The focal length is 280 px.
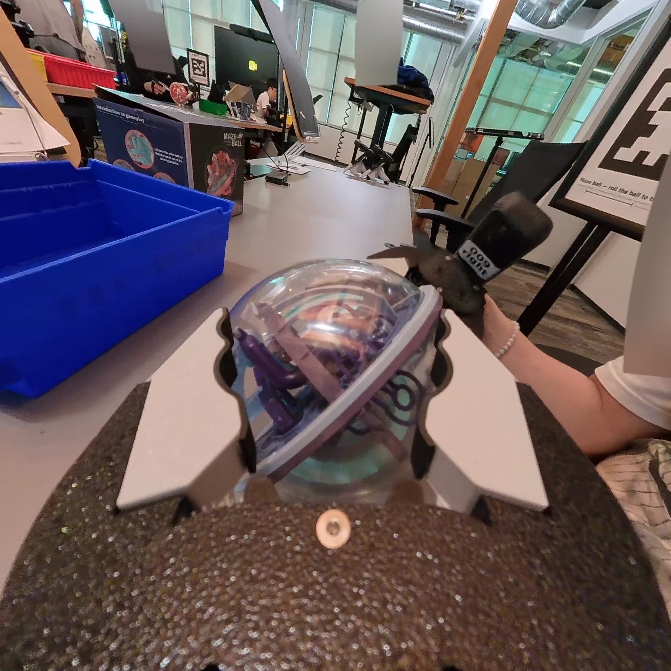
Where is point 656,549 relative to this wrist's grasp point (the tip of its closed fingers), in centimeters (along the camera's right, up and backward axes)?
(26.3, -19.0, -7.8)

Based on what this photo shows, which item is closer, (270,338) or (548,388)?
(270,338)

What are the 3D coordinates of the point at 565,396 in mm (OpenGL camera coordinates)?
(275, -73, -337)

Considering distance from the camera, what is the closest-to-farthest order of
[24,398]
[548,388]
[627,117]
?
[24,398] < [548,388] < [627,117]

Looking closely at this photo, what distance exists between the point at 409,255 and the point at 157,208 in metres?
0.357

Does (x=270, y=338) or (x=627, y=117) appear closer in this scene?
(x=270, y=338)

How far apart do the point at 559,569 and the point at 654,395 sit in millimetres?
380

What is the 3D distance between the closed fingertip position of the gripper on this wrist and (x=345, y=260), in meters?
0.040

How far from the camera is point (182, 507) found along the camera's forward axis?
5.8 centimetres

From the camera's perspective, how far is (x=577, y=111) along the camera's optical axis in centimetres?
373.3

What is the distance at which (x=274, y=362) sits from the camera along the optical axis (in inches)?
5.56

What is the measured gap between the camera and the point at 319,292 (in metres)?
0.159

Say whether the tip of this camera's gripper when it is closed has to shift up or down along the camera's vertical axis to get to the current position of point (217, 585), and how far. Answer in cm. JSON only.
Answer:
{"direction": "down", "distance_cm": 5.3}

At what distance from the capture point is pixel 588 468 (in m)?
0.064

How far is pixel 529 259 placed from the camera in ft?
12.555

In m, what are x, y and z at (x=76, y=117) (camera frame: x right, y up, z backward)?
(-1.463, 1.226, -1.587)

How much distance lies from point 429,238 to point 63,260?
66.68 inches

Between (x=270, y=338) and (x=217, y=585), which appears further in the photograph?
(x=270, y=338)

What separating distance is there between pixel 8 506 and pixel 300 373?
193mm

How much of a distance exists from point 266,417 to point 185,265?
0.865 ft

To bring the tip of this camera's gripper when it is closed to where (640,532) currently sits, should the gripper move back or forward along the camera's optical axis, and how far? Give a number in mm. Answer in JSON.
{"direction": "forward", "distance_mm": 93}

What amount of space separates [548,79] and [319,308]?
7155mm

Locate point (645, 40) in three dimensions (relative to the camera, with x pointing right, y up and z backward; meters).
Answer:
(2.820, 2.683, -2.562)

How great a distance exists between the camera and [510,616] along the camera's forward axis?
41mm

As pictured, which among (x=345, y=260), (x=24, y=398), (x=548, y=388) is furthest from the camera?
(x=548, y=388)

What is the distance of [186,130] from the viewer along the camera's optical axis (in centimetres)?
43.6

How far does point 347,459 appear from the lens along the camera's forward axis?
13.6cm
